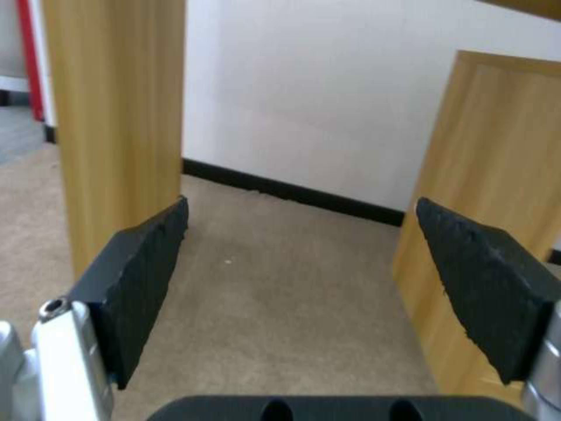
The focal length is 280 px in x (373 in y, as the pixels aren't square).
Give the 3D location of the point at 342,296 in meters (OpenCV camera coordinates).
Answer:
(0.159, 0.160, 0.713)

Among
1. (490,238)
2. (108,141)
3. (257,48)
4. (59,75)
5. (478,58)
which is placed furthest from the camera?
(257,48)

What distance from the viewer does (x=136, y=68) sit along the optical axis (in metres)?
0.468

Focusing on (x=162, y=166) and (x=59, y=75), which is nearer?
(x=59, y=75)

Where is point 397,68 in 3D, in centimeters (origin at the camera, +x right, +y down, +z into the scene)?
(37.3, -34.1, 88.2)

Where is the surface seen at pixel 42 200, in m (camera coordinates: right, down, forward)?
(-0.657, -0.023, 0.770)

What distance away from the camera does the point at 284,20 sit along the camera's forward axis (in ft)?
2.829

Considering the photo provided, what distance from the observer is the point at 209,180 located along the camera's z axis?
3.411 feet

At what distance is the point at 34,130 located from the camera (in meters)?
1.070

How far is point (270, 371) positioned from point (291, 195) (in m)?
0.576

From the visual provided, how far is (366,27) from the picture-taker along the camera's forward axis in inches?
33.49

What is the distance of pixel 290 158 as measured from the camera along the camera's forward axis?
1.001 m

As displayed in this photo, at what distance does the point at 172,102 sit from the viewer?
628mm

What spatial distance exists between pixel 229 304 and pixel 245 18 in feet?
2.141

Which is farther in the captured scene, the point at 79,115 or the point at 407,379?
the point at 407,379

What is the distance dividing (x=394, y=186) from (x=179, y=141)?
72.9cm

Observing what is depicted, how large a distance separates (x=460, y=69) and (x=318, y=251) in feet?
1.600

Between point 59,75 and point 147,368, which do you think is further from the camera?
point 147,368

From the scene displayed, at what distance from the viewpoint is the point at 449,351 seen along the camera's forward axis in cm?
53.2

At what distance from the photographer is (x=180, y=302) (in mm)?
606

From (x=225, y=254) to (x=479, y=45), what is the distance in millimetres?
895

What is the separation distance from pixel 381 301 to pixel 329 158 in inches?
16.55

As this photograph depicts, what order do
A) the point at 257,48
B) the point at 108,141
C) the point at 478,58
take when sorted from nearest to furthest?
1. the point at 108,141
2. the point at 478,58
3. the point at 257,48
